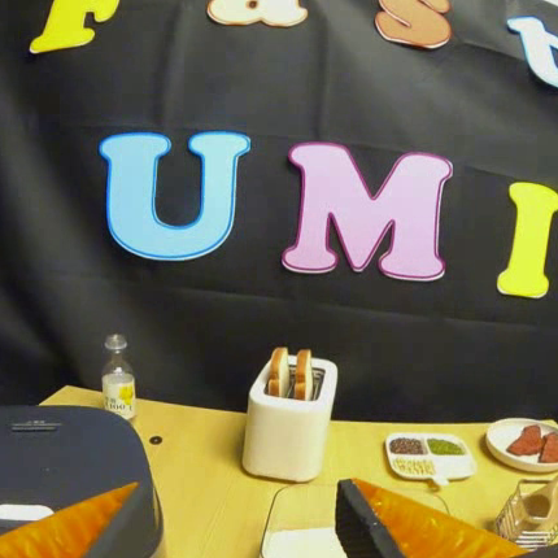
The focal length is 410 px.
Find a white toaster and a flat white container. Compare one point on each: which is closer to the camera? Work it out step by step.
White toaster: at (288, 423), depth ≈ 56.4 cm
Flat white container: at (312, 556), depth ≈ 38.6 cm
Comparison: 38.6 < 56.4
Closer to the camera: flat white container
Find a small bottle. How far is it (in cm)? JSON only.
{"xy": [118, 378], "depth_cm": 72.6}
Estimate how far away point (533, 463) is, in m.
0.541
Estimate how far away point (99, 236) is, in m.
0.867
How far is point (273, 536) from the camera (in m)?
0.424
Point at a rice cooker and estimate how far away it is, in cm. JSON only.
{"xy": [36, 492], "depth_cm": 27.6}
